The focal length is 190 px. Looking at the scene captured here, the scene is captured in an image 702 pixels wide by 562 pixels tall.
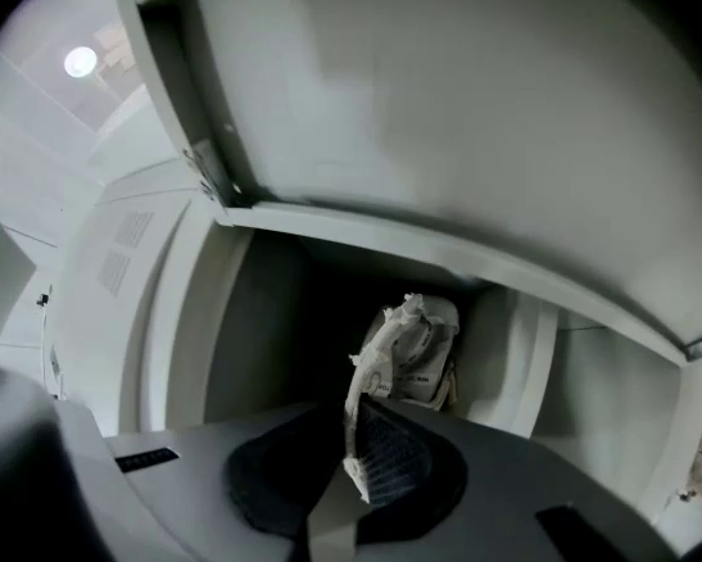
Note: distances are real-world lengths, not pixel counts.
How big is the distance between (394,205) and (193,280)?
0.101 m

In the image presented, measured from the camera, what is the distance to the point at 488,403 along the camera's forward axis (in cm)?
12.5

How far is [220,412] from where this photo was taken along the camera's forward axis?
0.315 ft

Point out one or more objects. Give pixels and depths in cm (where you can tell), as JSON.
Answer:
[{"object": "white bag", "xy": [415, 343]}, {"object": "open locker", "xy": [238, 330], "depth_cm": 11.2}]

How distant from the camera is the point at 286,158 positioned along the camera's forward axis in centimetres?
6.6

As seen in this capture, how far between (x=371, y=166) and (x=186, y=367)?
12.8cm

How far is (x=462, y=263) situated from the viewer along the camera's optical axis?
0.218ft

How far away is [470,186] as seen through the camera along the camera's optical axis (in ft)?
0.182

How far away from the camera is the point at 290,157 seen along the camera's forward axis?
0.215 feet

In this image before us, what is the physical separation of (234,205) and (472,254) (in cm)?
10.3

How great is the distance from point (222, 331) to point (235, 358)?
0.079ft

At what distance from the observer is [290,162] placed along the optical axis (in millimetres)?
68

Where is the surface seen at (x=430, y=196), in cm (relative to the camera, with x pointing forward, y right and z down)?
(6.4, 2.8, -3.0)

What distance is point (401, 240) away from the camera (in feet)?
0.226

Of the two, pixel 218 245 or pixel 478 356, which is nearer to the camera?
pixel 218 245

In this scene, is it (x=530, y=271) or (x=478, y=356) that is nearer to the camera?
(x=530, y=271)

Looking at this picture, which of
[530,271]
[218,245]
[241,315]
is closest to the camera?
[530,271]

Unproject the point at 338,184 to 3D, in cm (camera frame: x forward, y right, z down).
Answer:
(7.1, -0.5, -3.7)
